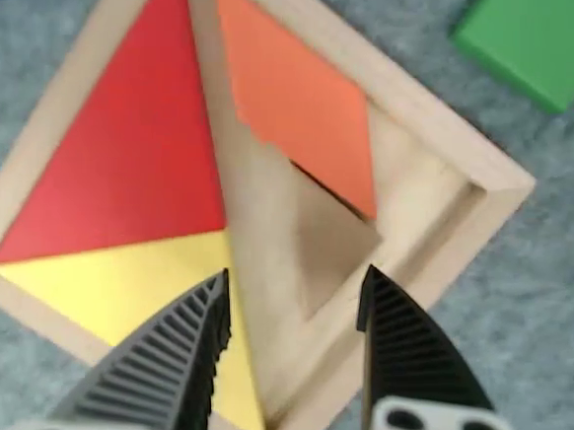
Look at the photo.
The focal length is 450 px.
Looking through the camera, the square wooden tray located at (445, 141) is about 12.3 cm away.
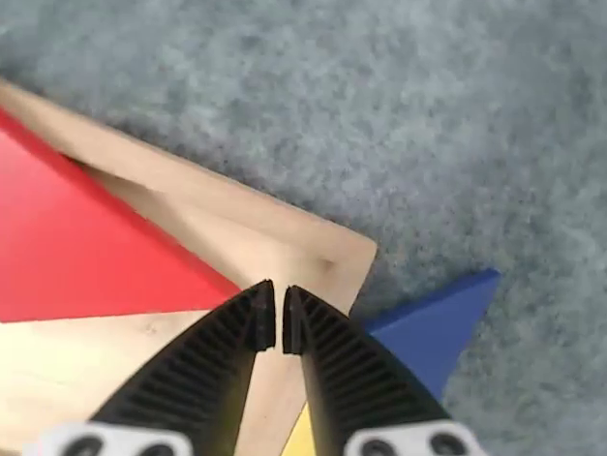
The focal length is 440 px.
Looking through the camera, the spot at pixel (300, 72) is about 12.3 cm away.
